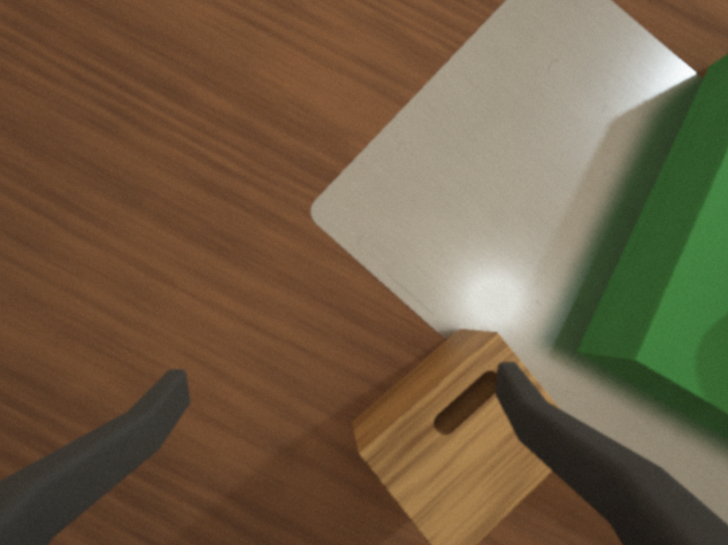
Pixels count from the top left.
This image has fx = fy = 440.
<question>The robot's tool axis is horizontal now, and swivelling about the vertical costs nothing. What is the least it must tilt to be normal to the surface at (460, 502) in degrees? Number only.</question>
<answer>90</answer>
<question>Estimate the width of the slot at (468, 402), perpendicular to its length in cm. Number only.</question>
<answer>1.0</answer>
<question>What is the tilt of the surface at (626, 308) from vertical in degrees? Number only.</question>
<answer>0</answer>
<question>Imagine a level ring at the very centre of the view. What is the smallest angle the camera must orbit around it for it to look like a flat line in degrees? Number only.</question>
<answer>83</answer>
